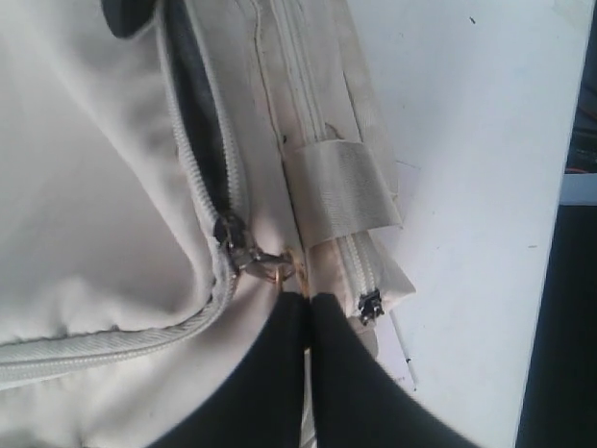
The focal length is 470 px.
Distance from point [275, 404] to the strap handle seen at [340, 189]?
About 15.0cm
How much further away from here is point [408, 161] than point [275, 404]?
About 27.6cm
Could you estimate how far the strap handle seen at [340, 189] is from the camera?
About 21.4cm
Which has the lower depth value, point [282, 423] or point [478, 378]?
Point [282, 423]
